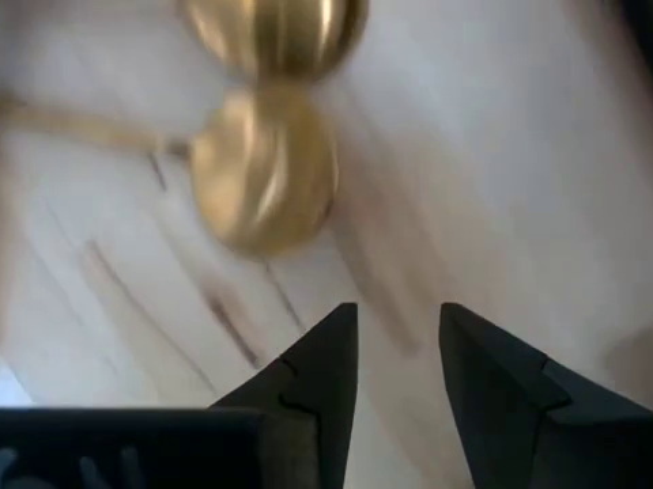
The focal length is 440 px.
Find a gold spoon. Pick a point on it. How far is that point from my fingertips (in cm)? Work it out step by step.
Where the fingertips would meet: pixel (405, 321), depth ≈ 10.9 cm
Gold spoon: pixel (276, 38), depth ≈ 12.2 cm
Ahead = object depth - fingertip depth = 12.2 - 10.9 = 1.3 cm
Right of the fingertips ≈ -3.4 cm
Down from the fingertips ≈ -7.6 cm
Total distance = √(ahead² + right² + down²) = √(1.3² + (-3.4)² + (-7.6)²) = 8.4 cm
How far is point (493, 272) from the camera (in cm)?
13.3
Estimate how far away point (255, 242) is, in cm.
11.6
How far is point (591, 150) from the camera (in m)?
0.125
